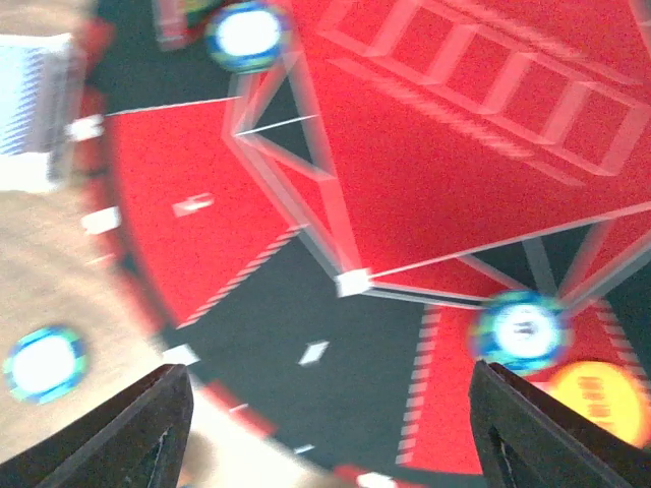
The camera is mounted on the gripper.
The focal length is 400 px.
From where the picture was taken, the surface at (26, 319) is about 23.5 cm away.
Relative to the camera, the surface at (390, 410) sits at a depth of 21.5 cm.
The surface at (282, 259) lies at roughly 22.7 cm from the camera.
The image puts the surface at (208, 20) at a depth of 24.3 cm.
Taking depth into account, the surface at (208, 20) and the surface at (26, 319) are 21.2 cm apart.
